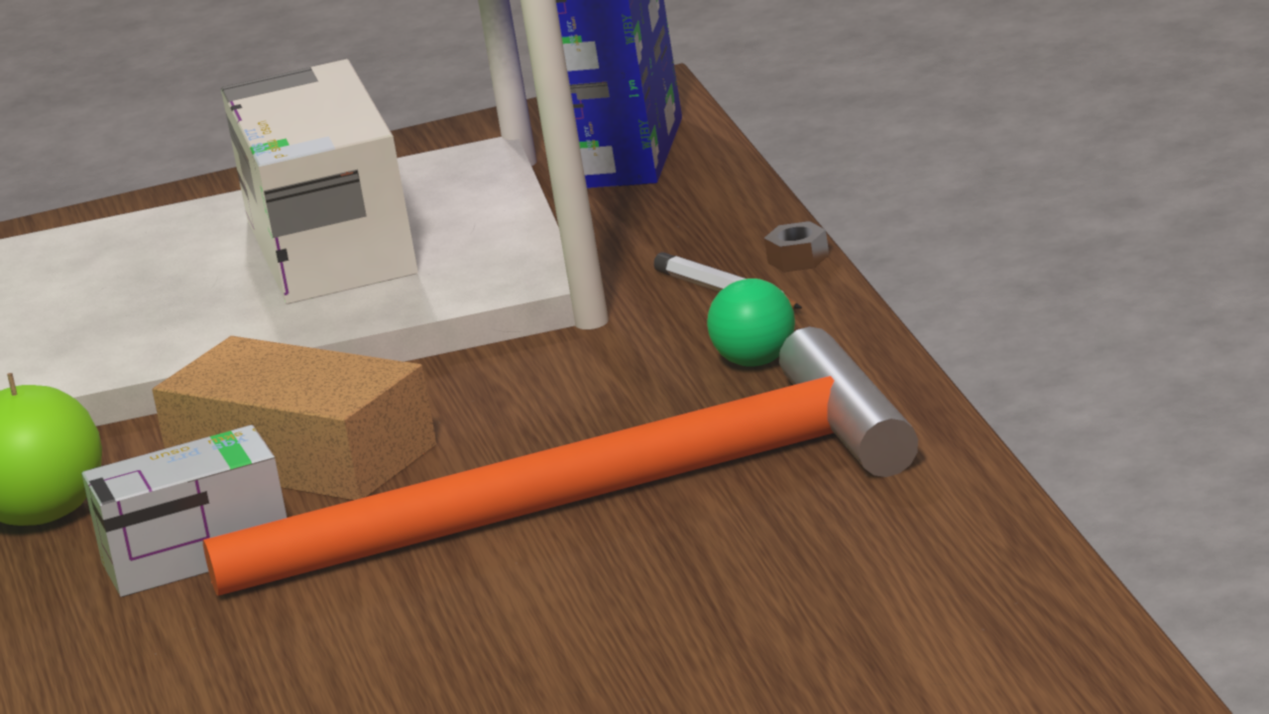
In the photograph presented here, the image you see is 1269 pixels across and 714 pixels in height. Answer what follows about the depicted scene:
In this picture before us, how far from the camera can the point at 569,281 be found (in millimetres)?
2039

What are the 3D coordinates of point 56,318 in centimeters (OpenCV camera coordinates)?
(-28.0, -1.9, 211.0)

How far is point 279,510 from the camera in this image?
1871 millimetres

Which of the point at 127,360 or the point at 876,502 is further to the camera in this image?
the point at 127,360

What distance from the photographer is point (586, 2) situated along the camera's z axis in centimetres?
215.9

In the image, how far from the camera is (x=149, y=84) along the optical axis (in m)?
4.86

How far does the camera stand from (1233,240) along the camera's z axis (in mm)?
4035

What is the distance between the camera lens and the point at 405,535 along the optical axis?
1852 mm

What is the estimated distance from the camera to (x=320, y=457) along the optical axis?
6.278 feet

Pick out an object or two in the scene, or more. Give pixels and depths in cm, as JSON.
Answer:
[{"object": "box", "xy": [304, 412], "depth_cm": 190.8}, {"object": "hammer", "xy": [585, 469], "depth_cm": 186.5}]

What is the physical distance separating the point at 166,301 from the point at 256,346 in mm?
141

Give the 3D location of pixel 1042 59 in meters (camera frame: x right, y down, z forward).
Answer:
(0.424, -0.310, 4.525)

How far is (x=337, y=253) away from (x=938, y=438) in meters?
0.35

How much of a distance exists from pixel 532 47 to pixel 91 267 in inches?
11.79

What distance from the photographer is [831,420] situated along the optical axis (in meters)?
1.88

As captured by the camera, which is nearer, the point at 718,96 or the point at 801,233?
the point at 801,233

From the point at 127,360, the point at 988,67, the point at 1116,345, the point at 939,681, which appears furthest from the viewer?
the point at 988,67

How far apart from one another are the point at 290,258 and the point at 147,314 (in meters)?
0.08
